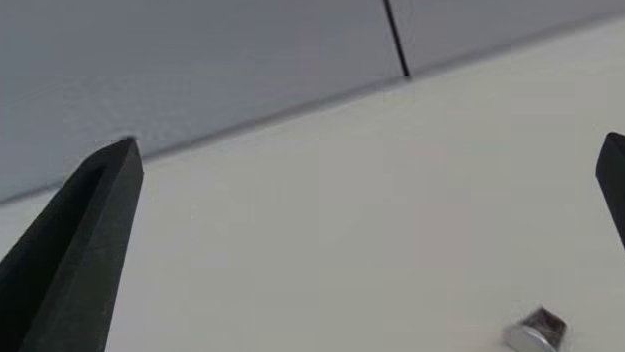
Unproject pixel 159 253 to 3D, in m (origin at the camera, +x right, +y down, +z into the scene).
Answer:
(-0.118, 0.060, 0.504)

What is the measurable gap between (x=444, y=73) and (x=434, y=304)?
185 millimetres

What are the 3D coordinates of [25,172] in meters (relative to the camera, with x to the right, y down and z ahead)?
(-0.235, -0.003, 0.533)

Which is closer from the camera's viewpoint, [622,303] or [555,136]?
[622,303]

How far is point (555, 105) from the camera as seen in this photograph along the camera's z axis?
46.1 cm

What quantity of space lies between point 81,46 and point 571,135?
0.334 m

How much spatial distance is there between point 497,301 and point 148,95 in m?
0.282

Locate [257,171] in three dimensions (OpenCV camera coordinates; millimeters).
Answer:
(-43, -3, 512)

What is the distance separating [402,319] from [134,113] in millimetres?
247

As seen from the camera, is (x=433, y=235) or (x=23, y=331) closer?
(x=23, y=331)

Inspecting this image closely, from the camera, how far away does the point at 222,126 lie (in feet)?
1.710

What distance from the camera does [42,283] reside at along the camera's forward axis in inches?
3.49

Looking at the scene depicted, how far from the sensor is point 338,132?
0.506m

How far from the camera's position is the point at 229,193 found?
1.672 feet

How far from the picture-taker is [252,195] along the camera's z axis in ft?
1.651

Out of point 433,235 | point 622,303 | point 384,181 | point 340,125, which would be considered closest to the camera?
point 622,303

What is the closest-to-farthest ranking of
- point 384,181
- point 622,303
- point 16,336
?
point 16,336 < point 622,303 < point 384,181

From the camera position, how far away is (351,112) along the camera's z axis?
0.511 metres

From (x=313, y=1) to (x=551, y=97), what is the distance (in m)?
0.189

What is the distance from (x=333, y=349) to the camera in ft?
1.405

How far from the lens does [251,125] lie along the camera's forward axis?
1.722 feet

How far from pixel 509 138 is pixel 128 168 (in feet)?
1.271

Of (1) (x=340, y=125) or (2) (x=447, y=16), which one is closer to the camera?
(2) (x=447, y=16)
